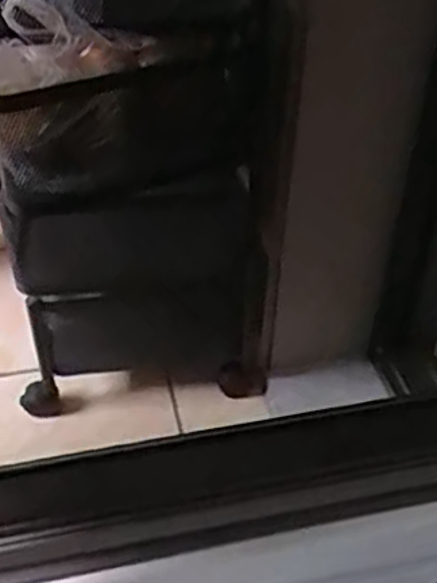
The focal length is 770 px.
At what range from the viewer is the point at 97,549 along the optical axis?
1.337 feet

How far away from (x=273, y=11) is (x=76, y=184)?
251mm

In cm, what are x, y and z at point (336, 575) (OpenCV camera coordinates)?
(6.3, 15.4, 45.4)

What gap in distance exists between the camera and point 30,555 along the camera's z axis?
40.2 centimetres

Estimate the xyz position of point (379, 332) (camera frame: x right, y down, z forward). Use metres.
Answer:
(0.214, 0.052, 1.065)

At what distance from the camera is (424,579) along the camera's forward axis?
1.590 ft

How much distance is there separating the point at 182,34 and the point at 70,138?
0.529 feet

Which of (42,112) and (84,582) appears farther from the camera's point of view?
(42,112)

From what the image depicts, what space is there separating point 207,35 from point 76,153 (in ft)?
0.58

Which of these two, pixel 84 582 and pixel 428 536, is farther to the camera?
pixel 428 536

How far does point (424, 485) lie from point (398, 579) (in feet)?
0.24

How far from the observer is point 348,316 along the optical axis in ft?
3.59

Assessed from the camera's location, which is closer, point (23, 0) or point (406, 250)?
point (23, 0)

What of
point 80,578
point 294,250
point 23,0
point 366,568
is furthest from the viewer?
point 294,250

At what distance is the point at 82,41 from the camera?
24.70 inches

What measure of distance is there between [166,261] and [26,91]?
0.32 metres

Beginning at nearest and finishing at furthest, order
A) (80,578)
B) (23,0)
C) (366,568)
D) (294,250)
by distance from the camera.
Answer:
(80,578)
(366,568)
(23,0)
(294,250)

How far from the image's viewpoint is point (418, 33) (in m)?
0.84

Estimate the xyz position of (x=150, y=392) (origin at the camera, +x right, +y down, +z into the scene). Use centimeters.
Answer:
(-9.5, 13.7, 108.5)

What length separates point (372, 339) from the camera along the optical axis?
107.6 cm

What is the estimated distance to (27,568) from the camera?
0.40 meters

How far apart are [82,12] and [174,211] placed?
27.4 cm

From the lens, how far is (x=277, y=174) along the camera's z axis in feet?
2.76
